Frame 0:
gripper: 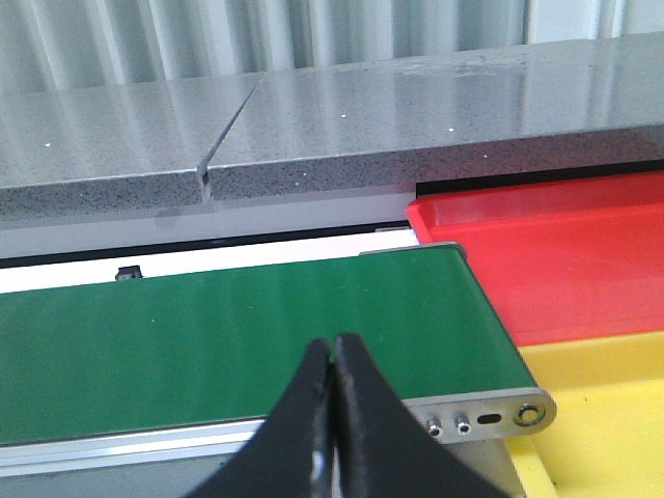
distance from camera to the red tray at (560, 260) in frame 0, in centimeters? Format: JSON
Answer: {"answer_cm": 47.8}
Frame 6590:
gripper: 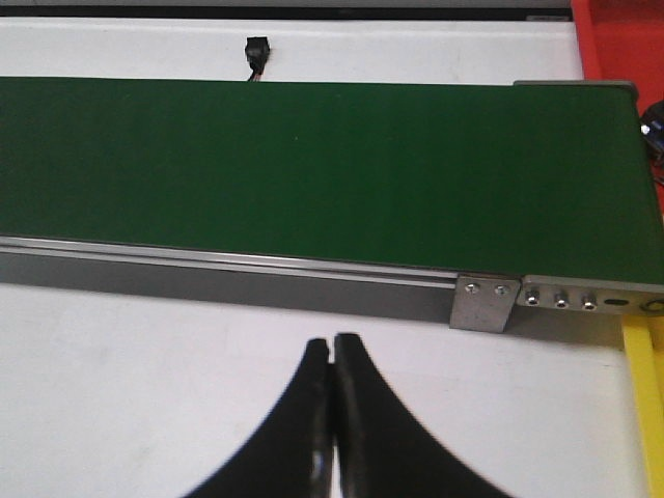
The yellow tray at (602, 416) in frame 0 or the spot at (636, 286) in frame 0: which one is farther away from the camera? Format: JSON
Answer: {"answer": "spot at (636, 286) in frame 0"}
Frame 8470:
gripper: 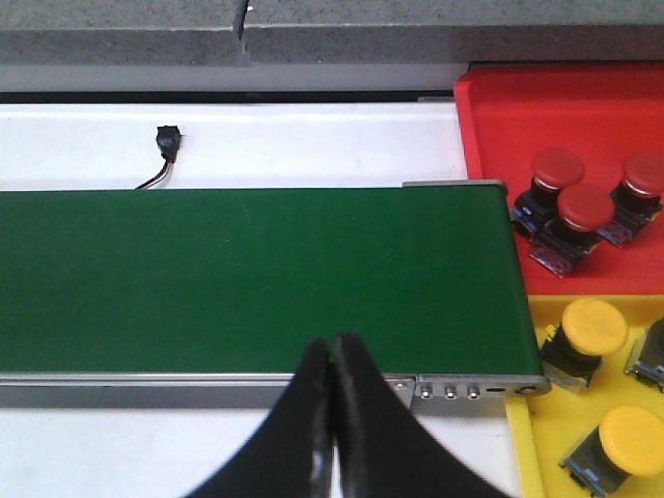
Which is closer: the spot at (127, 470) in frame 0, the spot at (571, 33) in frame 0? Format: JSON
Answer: {"answer": "spot at (127, 470) in frame 0"}
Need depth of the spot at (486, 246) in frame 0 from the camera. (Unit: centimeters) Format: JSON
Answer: {"answer_cm": 51.5}
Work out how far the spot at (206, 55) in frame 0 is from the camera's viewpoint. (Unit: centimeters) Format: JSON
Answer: {"answer_cm": 108.3}
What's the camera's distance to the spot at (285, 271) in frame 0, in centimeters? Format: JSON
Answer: {"answer_cm": 37.2}
